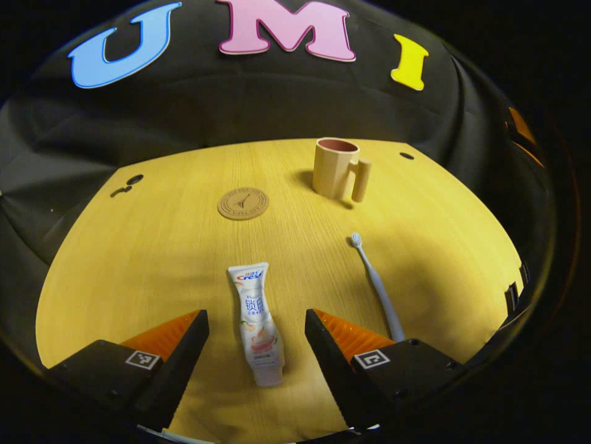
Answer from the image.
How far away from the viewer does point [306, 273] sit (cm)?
Around 23.6 centimeters.

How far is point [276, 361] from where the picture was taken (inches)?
Around 5.4 inches.

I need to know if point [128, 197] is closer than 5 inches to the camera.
No.

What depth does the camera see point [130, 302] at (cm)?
Around 16.6 centimeters.

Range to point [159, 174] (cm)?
Around 39.5 centimeters.

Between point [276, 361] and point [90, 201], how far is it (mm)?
Around 588 millimeters.

